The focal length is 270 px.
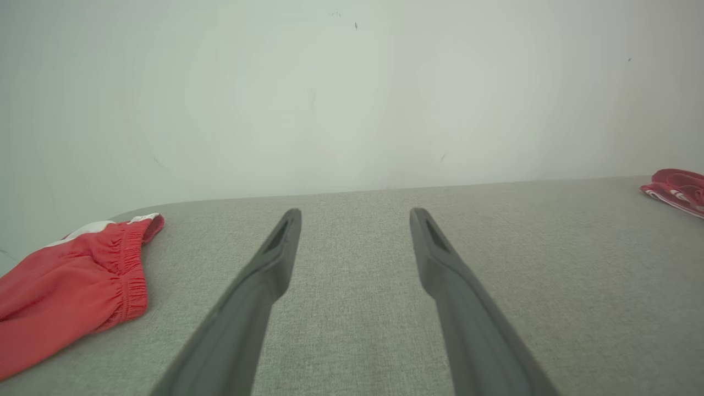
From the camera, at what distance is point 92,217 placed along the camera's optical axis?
0.560 meters

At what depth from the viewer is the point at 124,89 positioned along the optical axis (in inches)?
18.14

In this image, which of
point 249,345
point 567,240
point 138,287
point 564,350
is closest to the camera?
point 249,345

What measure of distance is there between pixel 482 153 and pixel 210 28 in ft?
1.867

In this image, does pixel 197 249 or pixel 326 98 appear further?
pixel 326 98

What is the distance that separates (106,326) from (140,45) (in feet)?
1.544

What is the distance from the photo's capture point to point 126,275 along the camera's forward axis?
23.2 cm

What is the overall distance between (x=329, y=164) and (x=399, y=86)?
201 mm

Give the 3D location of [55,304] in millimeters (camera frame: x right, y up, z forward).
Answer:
(-244, -78, 205)

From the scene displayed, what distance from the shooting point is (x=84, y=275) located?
8.33 inches

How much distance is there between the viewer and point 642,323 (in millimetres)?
194

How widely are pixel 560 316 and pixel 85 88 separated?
29.65 inches

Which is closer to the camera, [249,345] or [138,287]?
[249,345]

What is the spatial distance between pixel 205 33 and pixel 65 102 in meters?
0.297

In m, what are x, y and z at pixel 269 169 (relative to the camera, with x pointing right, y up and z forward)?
(-0.168, 0.085, 0.549)

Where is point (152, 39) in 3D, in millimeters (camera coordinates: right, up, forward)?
(-336, 290, 433)

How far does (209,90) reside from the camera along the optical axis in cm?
47.5

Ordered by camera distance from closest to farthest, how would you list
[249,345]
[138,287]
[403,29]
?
[249,345] < [138,287] < [403,29]

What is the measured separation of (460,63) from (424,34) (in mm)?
85

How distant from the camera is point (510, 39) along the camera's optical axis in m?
0.476

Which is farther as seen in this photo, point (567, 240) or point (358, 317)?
point (567, 240)

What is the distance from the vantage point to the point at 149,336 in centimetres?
20.1

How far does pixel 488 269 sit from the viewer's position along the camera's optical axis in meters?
0.248
